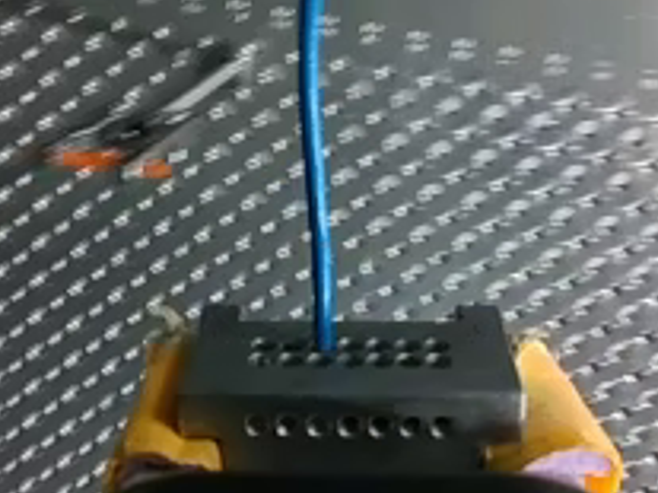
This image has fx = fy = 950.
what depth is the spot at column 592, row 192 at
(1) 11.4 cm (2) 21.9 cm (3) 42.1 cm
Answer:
3
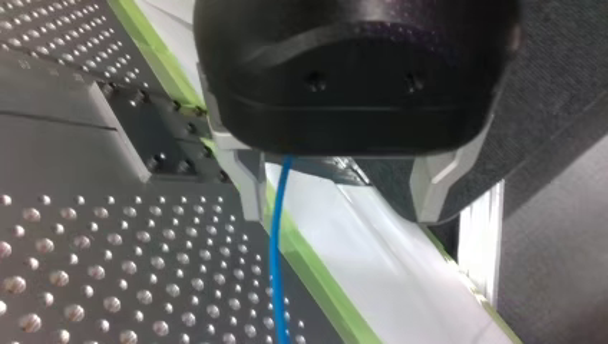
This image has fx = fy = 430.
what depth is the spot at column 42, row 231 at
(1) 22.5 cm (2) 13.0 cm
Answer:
1
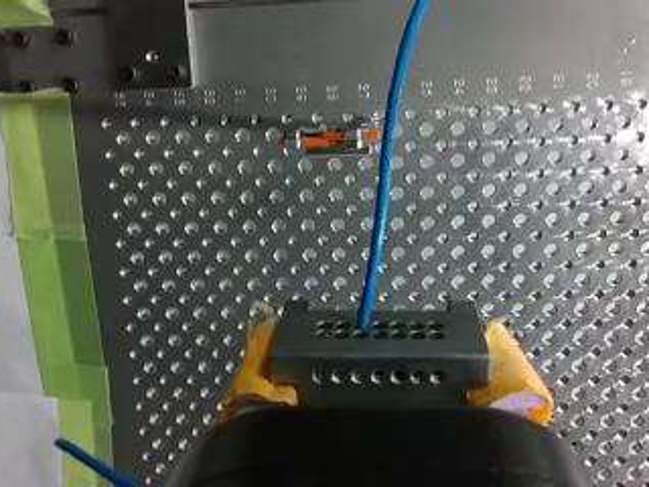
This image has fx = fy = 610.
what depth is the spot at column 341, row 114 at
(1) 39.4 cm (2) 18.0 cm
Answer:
1
